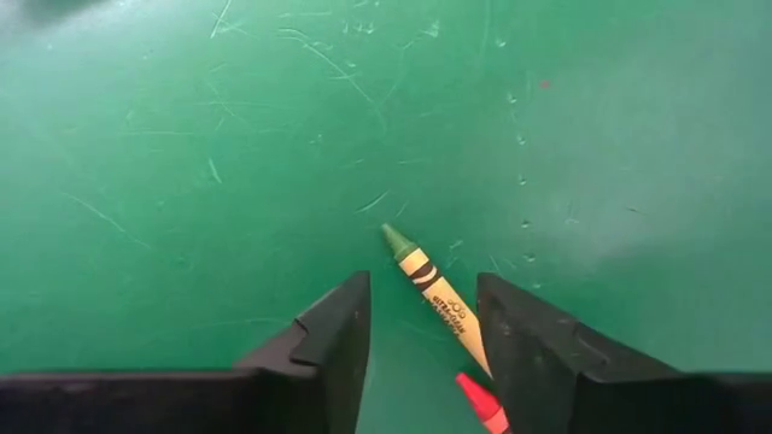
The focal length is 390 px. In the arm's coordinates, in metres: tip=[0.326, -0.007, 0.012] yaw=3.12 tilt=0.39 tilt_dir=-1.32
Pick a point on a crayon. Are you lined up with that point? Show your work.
Crayon: pixel (416, 265)
Where the gripper would land: (426, 283)
Error right in the picture ≈ -0.003 m
Error up in the picture ≈ 0.005 m
Picture right, in the arm's axes = (cos(yaw), sin(yaw)) = (cos(3.12), sin(3.12)) = (-1.000, 0.022)
Picture up, in the arm's axes = (-sin(yaw), cos(yaw)) = (-0.022, -1.000)
Move = error right · picture right + error up · picture up = -0.003 · (-1.000, 0.022) + 0.005 · (-0.022, -1.000) = (0.003, -0.005) m
New position = tip + move = (0.326, -0.007) + (0.003, -0.005) = (0.329, -0.012) m
Distance to move = √(0.003² + (-0.005)²) = 0.006 m
Lined up (within 0.02 m)? 0.006 < 0.02, so yes
